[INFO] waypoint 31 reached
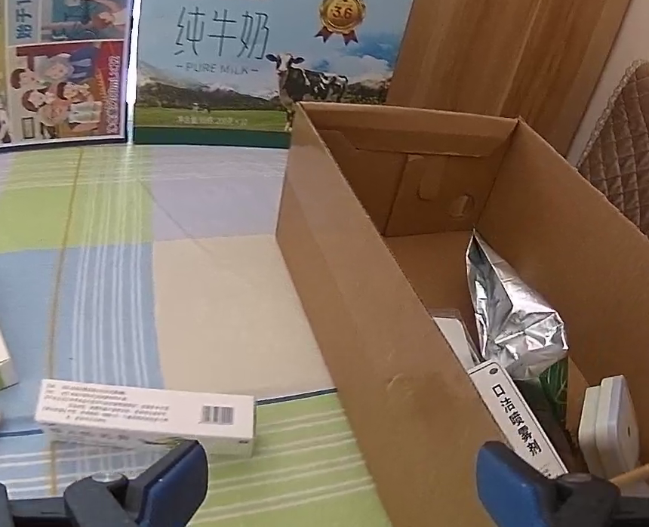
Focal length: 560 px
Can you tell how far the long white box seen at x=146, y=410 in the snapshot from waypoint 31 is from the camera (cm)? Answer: roughly 29.0 centimetres
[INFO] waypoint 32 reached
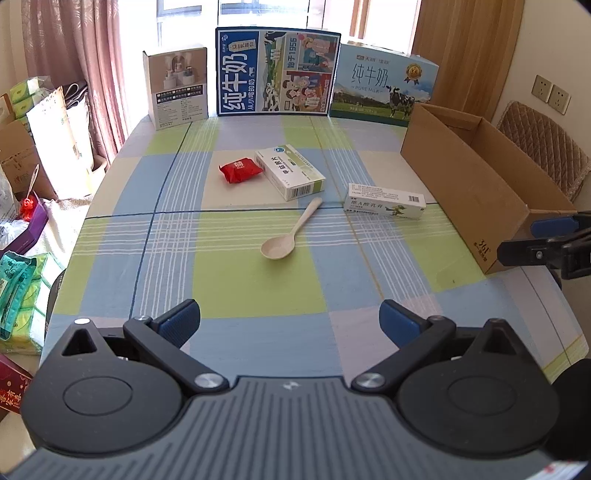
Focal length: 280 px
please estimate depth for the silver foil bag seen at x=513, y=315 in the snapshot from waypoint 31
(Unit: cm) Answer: roughly 39.6 centimetres
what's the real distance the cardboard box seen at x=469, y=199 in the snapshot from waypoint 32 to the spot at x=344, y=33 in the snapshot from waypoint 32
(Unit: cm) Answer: roughly 102.9 centimetres
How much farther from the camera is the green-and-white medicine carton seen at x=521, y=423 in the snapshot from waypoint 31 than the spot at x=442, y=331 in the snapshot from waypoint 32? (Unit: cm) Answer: 23.0 centimetres
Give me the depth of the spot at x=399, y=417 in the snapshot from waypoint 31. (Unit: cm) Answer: roughly 28.2 centimetres
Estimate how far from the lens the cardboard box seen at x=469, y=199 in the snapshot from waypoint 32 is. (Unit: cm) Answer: roughly 36.3 centimetres
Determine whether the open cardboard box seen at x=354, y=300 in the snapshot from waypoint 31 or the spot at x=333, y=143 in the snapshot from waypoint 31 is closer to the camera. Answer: the open cardboard box seen at x=354, y=300 in the snapshot from waypoint 31
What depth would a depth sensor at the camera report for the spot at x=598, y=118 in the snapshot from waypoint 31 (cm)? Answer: roughly 89.7 centimetres
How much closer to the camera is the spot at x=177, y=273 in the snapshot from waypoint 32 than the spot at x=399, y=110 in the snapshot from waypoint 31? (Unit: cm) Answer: 12.8 centimetres
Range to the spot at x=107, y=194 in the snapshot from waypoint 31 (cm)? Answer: roughly 49.7 centimetres
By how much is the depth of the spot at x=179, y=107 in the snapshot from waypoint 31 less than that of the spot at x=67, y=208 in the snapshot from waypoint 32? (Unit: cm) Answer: 16.7 centimetres
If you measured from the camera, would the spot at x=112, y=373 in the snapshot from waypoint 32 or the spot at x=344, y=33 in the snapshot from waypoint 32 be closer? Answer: the spot at x=112, y=373 in the snapshot from waypoint 32
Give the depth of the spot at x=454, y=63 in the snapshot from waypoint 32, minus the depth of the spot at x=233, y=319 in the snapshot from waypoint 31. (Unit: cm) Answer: 25.8 centimetres
